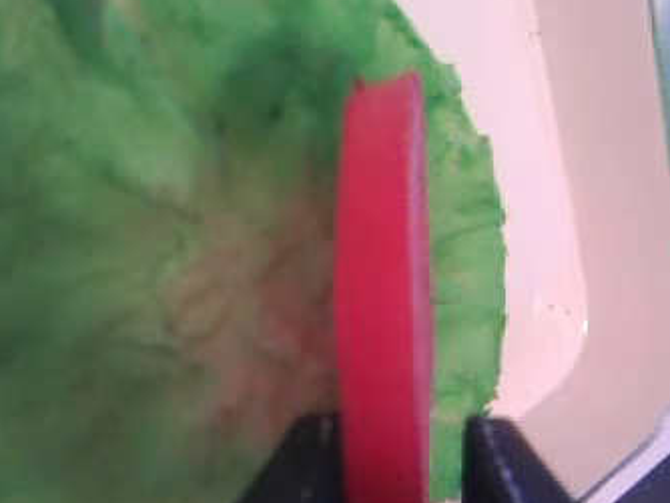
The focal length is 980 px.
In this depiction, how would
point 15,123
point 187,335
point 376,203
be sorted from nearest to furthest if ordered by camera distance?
point 376,203 → point 15,123 → point 187,335

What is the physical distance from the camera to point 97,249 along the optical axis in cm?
14.2

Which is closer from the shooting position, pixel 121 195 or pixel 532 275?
pixel 121 195

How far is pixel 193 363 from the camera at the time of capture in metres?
0.153

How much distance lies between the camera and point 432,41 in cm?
19.6

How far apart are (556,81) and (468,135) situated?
51 mm

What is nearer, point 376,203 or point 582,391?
point 376,203

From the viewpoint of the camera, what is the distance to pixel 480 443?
0.355ft

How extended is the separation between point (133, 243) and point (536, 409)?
126mm

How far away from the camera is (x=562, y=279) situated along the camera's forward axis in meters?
0.234

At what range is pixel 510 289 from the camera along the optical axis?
22.4 centimetres

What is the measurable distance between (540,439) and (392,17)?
0.378 feet

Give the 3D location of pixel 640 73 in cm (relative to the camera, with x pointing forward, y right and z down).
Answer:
(20.7, 6.6, -3.8)

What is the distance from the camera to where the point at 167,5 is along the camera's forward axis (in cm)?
13.9

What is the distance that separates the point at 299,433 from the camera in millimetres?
111

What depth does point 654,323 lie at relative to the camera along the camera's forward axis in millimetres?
230

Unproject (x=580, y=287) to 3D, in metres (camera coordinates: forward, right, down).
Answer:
(0.238, 0.060, 0.009)

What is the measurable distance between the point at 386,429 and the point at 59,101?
6.6cm

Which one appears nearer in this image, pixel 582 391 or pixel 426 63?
pixel 426 63

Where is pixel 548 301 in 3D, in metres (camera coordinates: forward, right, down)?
(0.232, 0.051, 0.012)

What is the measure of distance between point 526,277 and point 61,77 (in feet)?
0.415

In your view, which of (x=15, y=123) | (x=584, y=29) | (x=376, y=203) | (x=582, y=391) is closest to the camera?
(x=376, y=203)
